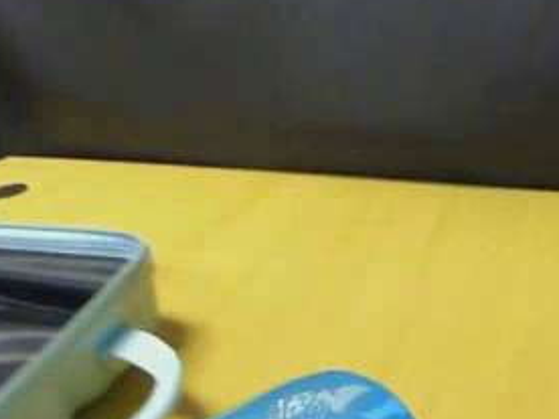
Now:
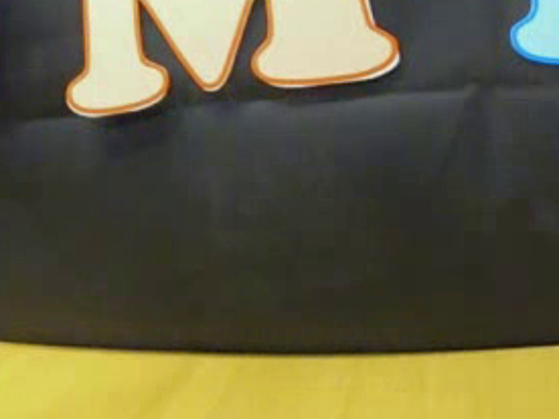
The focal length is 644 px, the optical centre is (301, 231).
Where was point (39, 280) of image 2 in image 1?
[142, 93]
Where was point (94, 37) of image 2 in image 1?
out of view
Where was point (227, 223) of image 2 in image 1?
[340, 36]
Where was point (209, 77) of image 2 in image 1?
out of view
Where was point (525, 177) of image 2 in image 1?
out of view
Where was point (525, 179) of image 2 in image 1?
out of view
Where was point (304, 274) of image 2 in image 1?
[413, 92]
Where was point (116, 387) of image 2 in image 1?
[209, 195]
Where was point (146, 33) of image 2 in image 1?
out of view
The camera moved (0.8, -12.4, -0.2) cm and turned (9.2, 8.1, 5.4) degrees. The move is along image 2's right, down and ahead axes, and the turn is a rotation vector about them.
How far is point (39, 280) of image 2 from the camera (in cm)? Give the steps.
Same point in image 1: (142, 93)
Lens distortion: too large to triangulate
Depth by eye ≈ 79.2 cm
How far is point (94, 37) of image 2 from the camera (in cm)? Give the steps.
Same point in image 1: out of view, so can't triangulate
Depth by eye ≈ 68.2 cm
